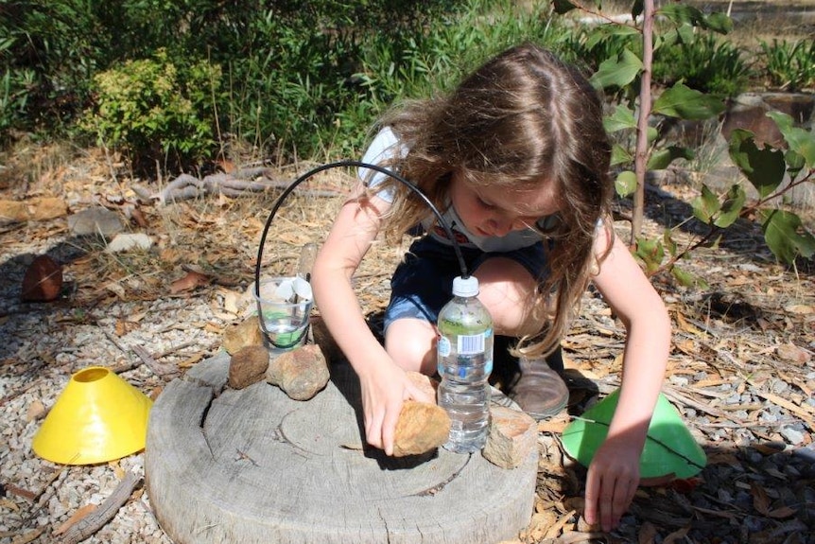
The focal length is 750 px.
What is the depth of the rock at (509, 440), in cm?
189.8
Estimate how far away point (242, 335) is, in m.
2.459
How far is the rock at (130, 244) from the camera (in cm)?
362.1
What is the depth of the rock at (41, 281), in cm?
308.2
